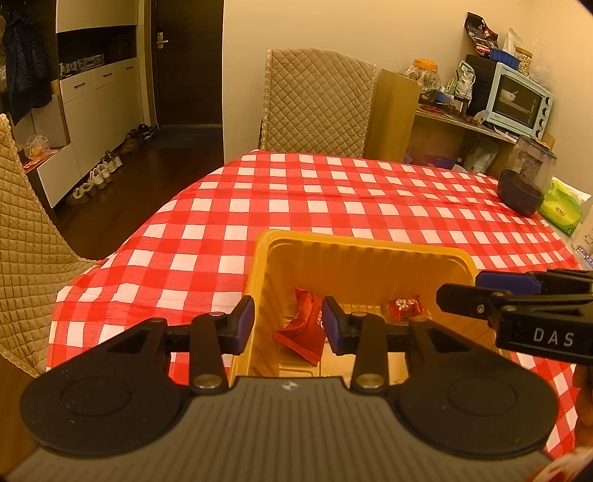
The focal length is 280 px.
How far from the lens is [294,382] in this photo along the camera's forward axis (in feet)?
0.197

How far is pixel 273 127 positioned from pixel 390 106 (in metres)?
0.506

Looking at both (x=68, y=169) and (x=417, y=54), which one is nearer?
(x=417, y=54)

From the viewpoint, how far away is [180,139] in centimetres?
247.2

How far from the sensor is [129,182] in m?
1.841

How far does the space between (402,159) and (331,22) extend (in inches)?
27.35

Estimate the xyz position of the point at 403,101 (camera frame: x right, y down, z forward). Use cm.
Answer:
(43.6, -50.4, 90.1)

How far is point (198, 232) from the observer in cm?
33.5

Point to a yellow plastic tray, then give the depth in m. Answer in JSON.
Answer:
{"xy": [355, 248], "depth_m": 0.238}

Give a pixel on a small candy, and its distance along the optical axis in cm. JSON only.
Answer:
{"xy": [403, 307], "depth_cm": 24.2}

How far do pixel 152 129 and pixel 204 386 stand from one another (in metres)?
3.069

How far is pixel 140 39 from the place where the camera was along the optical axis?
196.5cm

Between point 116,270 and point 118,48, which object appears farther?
point 118,48

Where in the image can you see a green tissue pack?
(561, 211)

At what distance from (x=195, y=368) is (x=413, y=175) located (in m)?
0.549

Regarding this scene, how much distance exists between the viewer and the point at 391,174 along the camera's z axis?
0.507 meters

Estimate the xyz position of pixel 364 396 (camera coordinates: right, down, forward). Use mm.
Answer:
(17, 37, 54)

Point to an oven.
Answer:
(519, 99)

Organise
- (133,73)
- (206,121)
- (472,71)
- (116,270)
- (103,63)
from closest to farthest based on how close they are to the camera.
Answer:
(116,270)
(472,71)
(103,63)
(133,73)
(206,121)

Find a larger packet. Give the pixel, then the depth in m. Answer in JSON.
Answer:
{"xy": [302, 332], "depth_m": 0.213}

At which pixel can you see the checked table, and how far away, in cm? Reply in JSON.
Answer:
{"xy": [333, 193], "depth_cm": 42.3}

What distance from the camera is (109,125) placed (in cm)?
192.0

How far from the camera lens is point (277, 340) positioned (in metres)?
0.208
